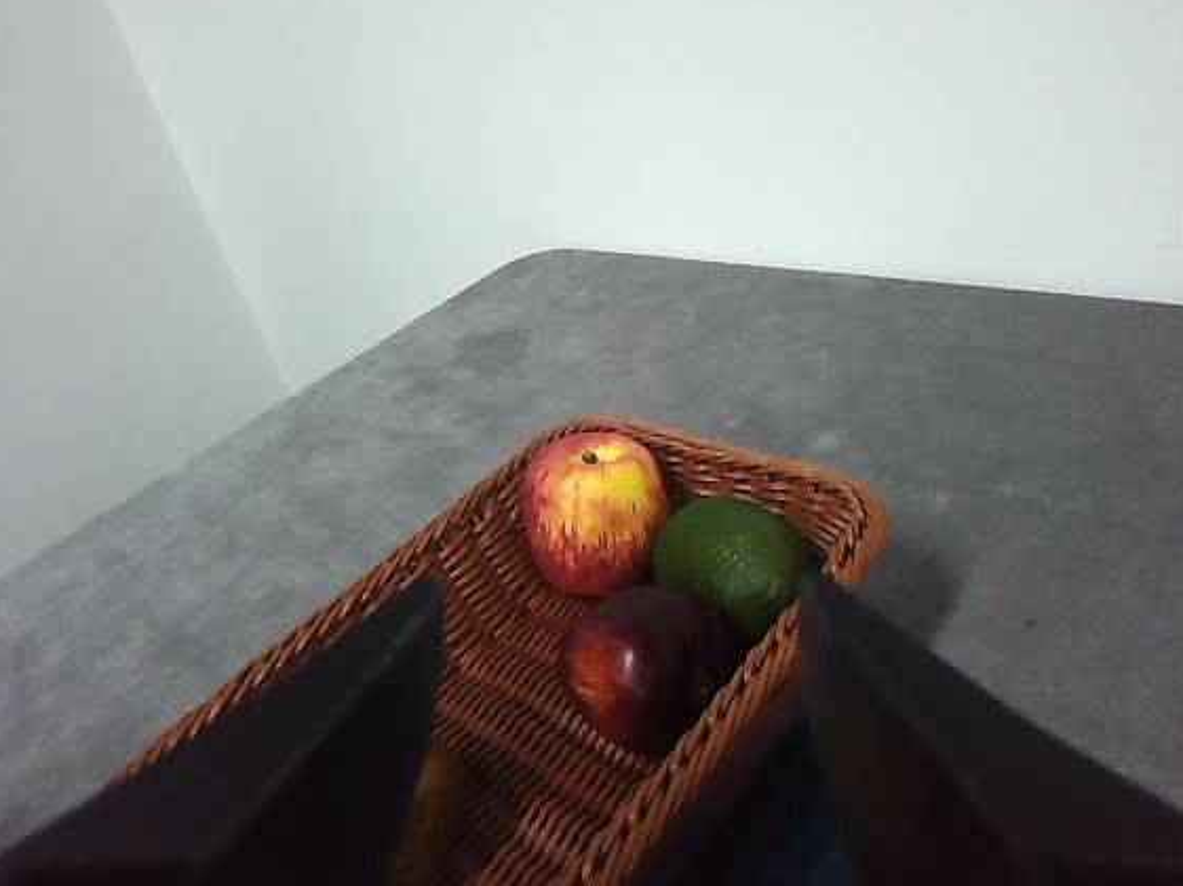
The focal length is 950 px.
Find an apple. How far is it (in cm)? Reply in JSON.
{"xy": [648, 655], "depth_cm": 34.2}
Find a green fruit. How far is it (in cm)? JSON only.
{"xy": [732, 553], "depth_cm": 38.1}
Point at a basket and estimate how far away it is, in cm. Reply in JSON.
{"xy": [572, 806], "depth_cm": 35.7}
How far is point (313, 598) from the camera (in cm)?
53.1
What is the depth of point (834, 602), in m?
0.111
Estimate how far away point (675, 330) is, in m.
0.711
